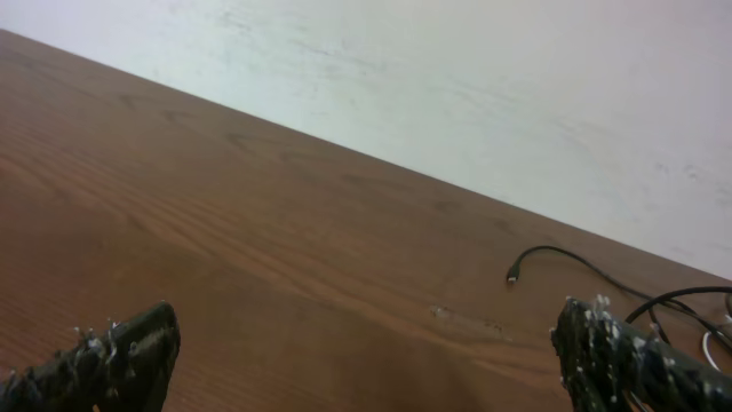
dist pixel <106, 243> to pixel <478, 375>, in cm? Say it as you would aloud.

Thirty-four centimetres

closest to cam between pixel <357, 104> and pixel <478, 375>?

Pixel <478, 375>

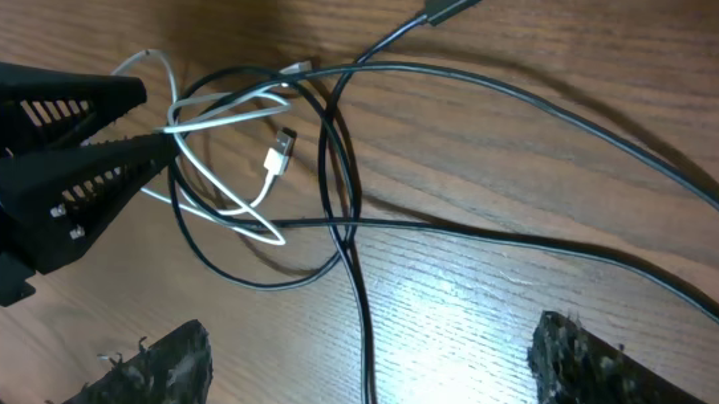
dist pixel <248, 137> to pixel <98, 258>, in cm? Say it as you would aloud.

Twenty-two centimetres

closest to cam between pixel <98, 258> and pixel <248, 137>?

Pixel <248, 137>

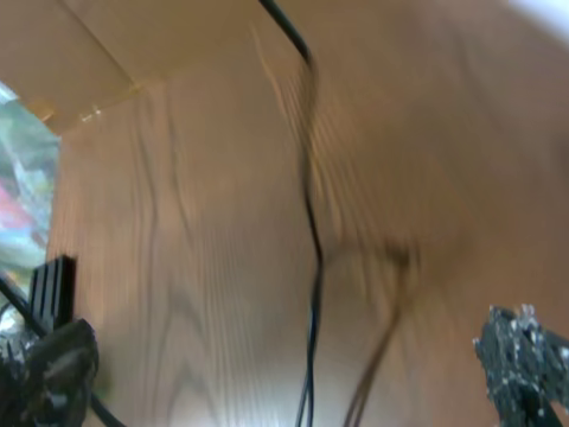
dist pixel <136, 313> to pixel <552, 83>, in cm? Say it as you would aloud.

Fifty-eight centimetres

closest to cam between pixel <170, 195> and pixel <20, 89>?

Pixel <170, 195>

